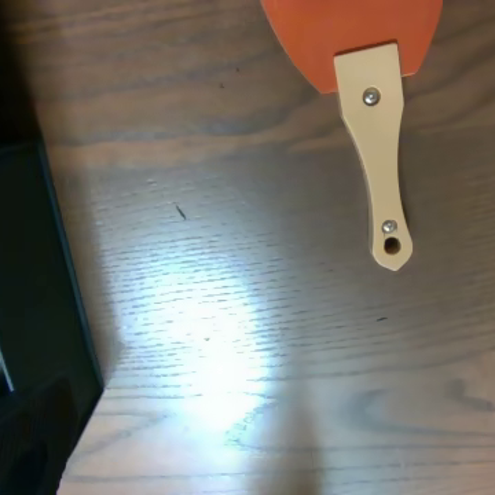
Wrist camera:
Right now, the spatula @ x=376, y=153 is 18 centimetres from the gripper tips.
